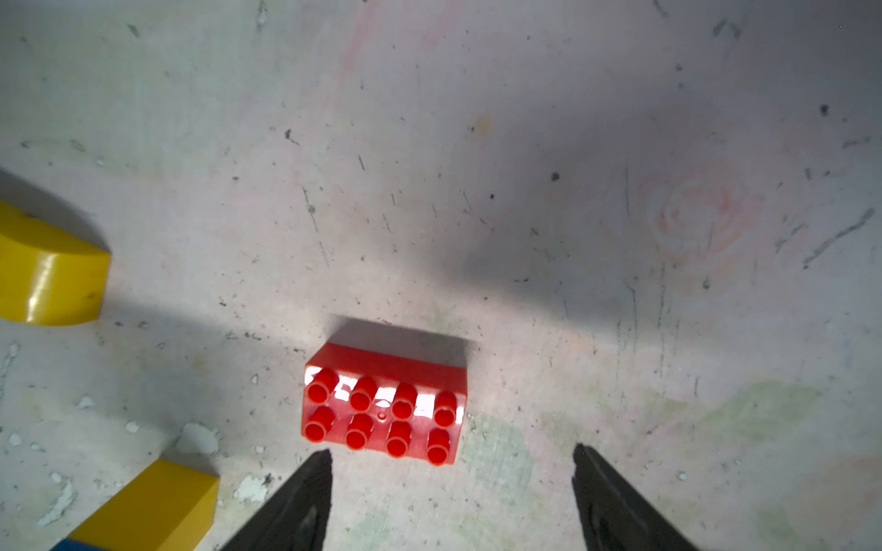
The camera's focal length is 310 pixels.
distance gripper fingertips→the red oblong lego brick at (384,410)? About 0.037 m.
